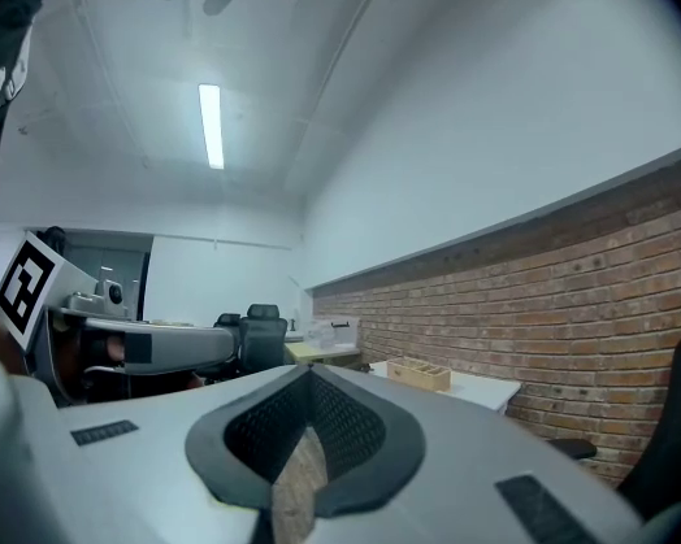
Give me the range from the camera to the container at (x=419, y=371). 75.3 cm from the camera.
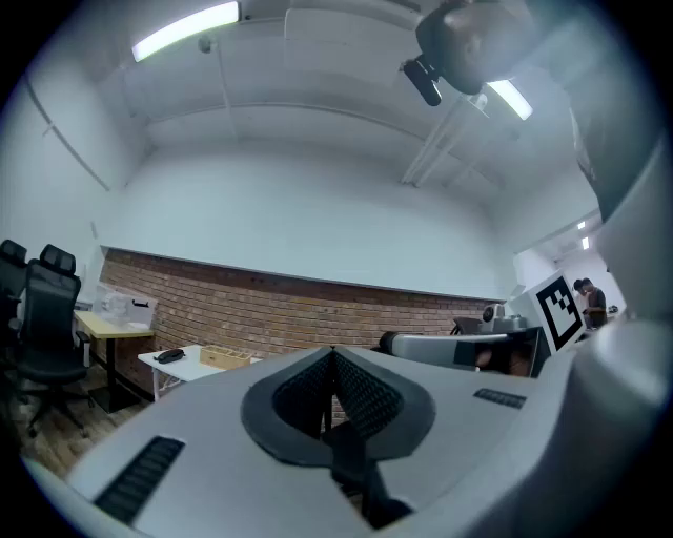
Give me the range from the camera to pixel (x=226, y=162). 136.5 cm from the camera.
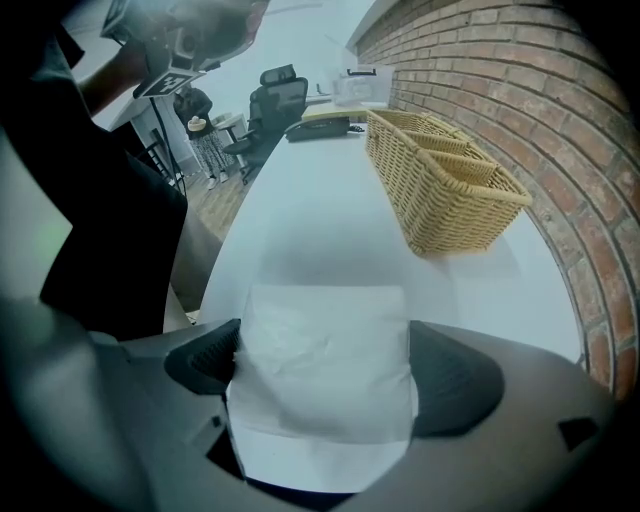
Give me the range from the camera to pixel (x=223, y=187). 182.7 cm from the camera.
